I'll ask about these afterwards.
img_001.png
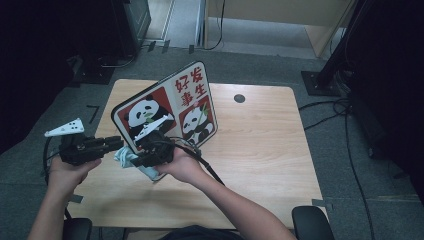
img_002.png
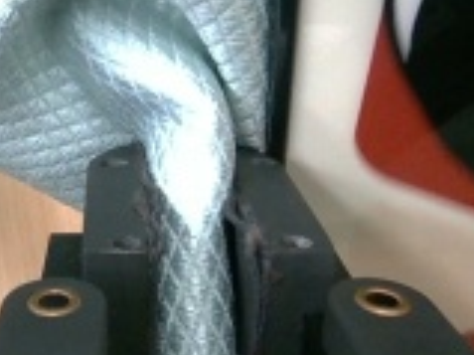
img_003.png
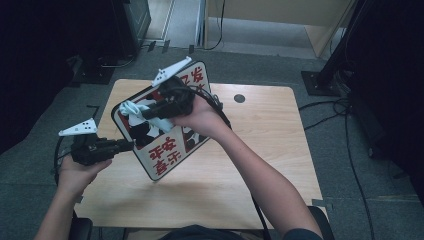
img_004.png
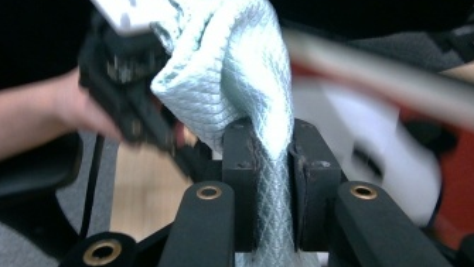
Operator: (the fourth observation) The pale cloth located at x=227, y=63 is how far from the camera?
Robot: 8.9 cm
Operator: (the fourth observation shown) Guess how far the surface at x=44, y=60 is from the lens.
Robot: 116.9 cm
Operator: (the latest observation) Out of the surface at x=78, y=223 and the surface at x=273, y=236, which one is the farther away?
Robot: the surface at x=78, y=223
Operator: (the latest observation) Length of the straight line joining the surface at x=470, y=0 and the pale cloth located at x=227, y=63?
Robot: 141.0 cm
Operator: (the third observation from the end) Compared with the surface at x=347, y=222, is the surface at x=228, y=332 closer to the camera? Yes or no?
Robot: yes
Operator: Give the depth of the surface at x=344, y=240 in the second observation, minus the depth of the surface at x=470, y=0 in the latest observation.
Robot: -98.7 cm
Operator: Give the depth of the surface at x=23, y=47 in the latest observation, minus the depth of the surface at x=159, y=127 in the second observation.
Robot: 101.7 cm
